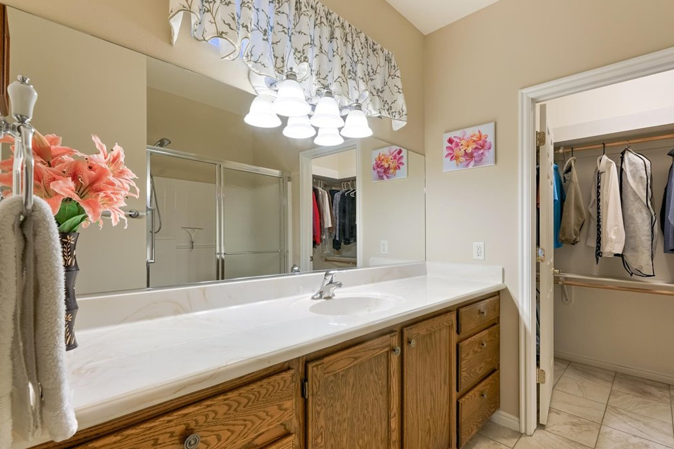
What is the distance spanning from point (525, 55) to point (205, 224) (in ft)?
6.41

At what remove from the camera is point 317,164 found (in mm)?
1799

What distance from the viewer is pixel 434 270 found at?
223cm

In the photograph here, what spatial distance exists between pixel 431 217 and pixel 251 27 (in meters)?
1.54

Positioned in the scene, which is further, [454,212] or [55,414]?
[454,212]

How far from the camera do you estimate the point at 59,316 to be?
477 millimetres

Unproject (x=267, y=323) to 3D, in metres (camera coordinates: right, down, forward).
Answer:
(-0.23, 0.33, 1.11)

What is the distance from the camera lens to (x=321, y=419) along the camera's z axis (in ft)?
3.16

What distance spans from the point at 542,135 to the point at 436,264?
1000 millimetres

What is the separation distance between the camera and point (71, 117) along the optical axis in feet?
3.47

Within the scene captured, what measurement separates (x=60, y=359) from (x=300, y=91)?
131 cm

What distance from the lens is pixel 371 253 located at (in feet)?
6.77

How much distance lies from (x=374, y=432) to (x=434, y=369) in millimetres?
404

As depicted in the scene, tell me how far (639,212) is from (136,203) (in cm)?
315

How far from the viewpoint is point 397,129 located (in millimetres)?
2133

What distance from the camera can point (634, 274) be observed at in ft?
7.92

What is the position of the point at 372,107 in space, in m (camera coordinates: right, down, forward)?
(0.21, -0.67, 1.90)

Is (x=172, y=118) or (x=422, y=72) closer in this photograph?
(x=172, y=118)

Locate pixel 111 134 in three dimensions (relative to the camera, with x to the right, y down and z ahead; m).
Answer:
(-0.74, -0.30, 1.13)

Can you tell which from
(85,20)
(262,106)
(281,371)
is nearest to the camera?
(281,371)

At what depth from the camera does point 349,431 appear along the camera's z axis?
1035mm

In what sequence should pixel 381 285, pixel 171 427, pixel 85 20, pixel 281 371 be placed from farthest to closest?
pixel 381 285
pixel 85 20
pixel 281 371
pixel 171 427
